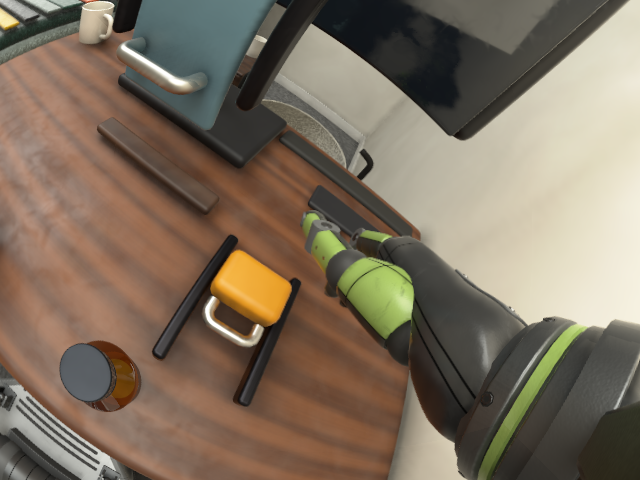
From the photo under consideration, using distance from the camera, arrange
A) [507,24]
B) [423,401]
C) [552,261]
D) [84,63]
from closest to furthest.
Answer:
[423,401] → [507,24] → [552,261] → [84,63]

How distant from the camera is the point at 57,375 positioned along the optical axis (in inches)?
5.59

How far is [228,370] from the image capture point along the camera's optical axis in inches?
9.84

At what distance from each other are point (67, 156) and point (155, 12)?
0.727 feet

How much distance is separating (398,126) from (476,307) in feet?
5.561

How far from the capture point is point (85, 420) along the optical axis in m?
0.139

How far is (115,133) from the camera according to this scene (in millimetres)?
272

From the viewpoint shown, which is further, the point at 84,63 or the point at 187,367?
the point at 84,63

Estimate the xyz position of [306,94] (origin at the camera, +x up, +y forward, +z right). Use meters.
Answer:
(1.281, 2.144, -0.119)

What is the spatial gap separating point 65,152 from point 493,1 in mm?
563

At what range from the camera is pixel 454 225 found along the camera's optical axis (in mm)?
535

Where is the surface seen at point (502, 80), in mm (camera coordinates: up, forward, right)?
(196, 239, 225)

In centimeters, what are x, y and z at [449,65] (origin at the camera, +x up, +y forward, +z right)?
(21.1, 25.3, 15.6)

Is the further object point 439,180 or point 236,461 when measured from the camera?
point 439,180

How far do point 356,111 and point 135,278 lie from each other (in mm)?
2293

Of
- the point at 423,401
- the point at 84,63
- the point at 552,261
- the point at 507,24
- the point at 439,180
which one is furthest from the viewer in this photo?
the point at 439,180

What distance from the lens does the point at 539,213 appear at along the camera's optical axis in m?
0.337

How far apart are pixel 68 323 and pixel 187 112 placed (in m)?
0.242

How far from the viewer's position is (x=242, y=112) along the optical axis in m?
0.431

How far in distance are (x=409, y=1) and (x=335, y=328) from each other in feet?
1.399

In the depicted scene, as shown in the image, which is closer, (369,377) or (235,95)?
(369,377)

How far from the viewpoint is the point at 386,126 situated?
1.864 m

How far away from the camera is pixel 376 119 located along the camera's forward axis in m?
2.149
